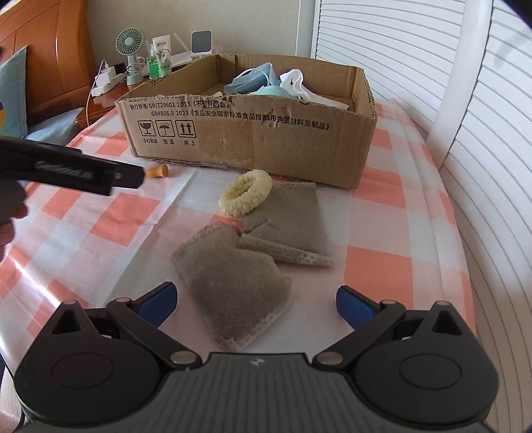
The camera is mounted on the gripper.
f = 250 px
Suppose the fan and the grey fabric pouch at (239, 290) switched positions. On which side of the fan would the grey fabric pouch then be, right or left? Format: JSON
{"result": "left"}

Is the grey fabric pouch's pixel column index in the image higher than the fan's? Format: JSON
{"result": "yes"}

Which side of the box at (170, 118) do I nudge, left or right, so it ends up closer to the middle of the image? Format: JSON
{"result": "left"}

